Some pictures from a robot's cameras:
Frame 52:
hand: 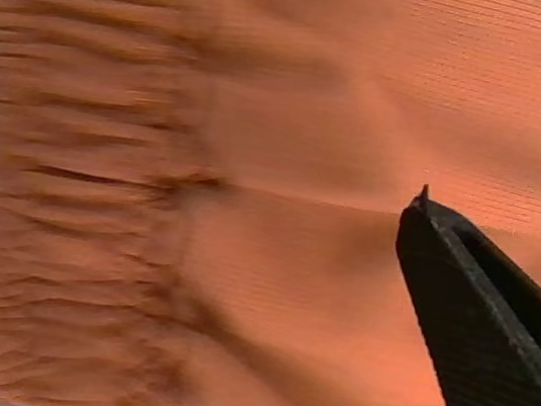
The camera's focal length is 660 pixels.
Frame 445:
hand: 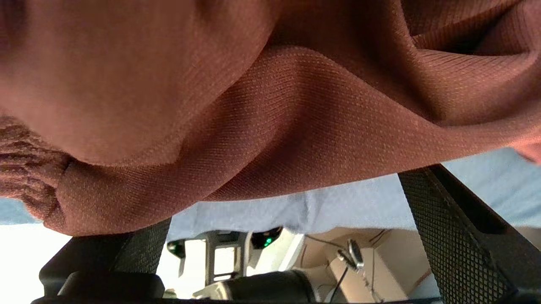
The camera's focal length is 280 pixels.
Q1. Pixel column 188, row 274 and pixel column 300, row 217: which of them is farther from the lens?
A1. pixel column 188, row 274

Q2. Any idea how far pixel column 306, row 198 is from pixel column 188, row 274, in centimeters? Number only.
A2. 71.4

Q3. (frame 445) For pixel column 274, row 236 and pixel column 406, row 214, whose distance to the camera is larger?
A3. pixel column 274, row 236

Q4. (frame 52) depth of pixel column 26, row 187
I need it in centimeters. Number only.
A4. 12.7

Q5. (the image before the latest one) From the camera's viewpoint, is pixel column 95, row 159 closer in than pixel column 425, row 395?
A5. yes

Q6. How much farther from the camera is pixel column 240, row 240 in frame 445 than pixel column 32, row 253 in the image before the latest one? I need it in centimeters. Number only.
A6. 60.6

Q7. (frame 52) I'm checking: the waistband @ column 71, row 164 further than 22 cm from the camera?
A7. no

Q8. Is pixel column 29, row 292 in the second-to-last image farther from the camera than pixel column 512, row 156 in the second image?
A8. no

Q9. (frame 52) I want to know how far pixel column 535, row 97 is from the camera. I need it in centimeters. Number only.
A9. 17.9

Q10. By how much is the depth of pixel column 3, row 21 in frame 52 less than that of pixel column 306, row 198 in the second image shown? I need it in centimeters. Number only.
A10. 11.0

